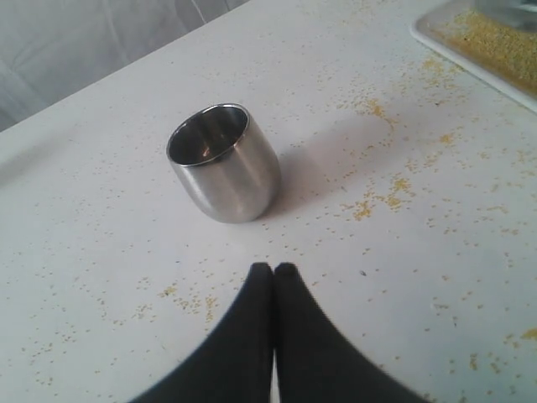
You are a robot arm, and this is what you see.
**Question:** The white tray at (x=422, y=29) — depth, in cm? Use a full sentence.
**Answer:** The white tray at (x=422, y=29) sits 42.9 cm from the camera.

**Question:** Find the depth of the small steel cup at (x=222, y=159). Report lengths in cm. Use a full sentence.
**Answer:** Relative to the camera, the small steel cup at (x=222, y=159) sits at a depth of 27.8 cm.

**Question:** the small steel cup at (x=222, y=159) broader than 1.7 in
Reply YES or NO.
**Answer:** YES.

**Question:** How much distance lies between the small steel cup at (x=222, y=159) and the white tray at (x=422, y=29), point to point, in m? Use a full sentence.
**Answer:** A string stretched from the small steel cup at (x=222, y=159) to the white tray at (x=422, y=29) would measure 0.281 m.

